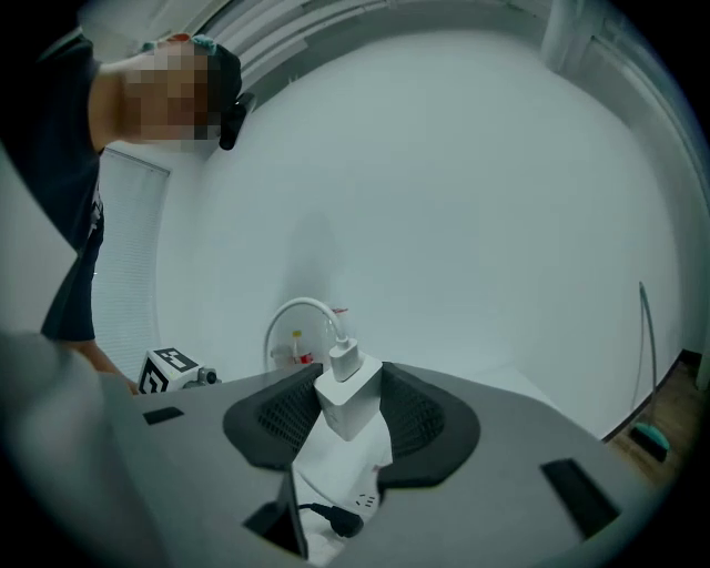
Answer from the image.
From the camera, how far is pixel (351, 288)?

~20.9 inches.

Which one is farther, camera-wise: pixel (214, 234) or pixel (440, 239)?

Pixel (214, 234).

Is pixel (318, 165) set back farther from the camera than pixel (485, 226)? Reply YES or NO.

YES.

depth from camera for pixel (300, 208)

~24.3 inches.

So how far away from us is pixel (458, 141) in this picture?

~16.6 inches.

